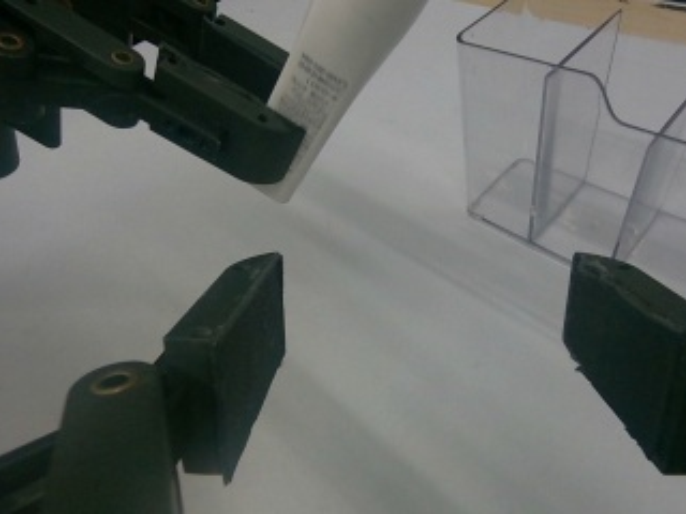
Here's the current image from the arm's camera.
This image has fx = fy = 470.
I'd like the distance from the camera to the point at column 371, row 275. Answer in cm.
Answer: 24.8 centimeters.
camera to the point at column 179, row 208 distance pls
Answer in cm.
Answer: 32.3 centimeters.
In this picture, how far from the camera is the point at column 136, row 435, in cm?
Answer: 5.6 centimeters.
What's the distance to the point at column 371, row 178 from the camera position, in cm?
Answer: 29.9 centimeters.
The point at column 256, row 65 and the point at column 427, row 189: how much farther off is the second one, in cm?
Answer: 13.2 centimeters.
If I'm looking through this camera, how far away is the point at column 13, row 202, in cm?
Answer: 36.9 centimeters.
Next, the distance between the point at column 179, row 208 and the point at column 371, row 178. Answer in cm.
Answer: 13.2 centimeters.
